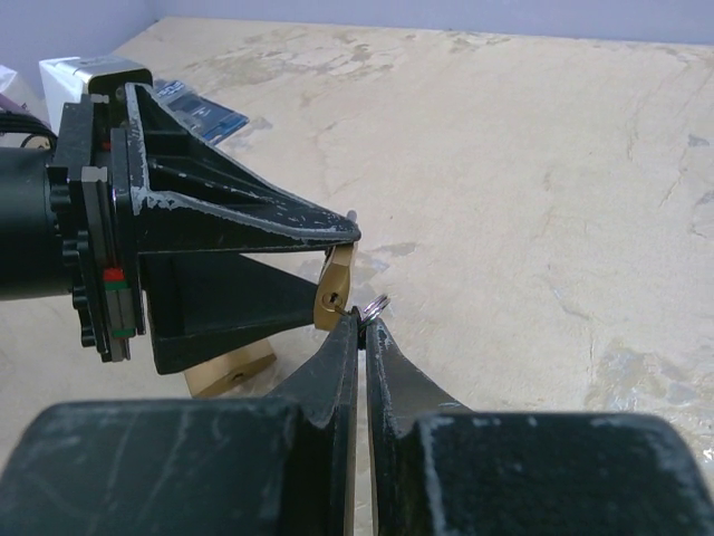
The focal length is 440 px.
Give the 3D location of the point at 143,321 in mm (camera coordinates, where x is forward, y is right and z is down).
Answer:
(156, -79, 16)

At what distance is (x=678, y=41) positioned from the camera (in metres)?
0.475

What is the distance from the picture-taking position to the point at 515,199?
358 mm

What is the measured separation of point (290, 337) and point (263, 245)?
0.158 meters

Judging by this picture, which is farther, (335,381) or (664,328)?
(664,328)

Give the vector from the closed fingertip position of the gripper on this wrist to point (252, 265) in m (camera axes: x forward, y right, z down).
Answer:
(0.054, -0.051, -0.022)

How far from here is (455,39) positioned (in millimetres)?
544

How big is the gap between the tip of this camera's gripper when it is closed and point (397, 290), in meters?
0.168

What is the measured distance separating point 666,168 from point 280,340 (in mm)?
339

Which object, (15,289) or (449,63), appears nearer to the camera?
(15,289)

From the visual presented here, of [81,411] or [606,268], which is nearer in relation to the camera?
[81,411]

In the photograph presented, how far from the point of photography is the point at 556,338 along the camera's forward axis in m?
0.277

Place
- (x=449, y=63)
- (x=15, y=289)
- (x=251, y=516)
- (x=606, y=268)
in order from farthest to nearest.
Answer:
1. (x=449, y=63)
2. (x=606, y=268)
3. (x=15, y=289)
4. (x=251, y=516)

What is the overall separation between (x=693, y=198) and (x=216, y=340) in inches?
14.20

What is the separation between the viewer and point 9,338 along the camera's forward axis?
0.334m

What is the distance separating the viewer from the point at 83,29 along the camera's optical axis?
25.38 inches

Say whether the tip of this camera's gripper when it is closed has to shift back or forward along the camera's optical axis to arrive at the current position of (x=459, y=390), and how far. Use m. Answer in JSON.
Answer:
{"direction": "forward", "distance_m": 0.115}

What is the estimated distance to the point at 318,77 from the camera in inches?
20.70

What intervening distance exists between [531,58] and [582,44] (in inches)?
2.57

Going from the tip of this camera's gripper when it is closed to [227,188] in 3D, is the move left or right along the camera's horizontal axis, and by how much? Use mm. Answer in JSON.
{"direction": "left", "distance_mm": 50}

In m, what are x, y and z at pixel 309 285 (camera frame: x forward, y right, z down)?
(0.202, -0.026, 0.005)

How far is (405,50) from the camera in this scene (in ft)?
1.776

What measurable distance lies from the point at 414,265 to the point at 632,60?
1.177ft

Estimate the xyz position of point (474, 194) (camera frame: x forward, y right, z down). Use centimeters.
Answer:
(36.7, 9.1, -6.7)

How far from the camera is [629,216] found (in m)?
0.331

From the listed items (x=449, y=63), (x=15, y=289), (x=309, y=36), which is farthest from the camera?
(x=309, y=36)

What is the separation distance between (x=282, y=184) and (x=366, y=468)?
263 mm
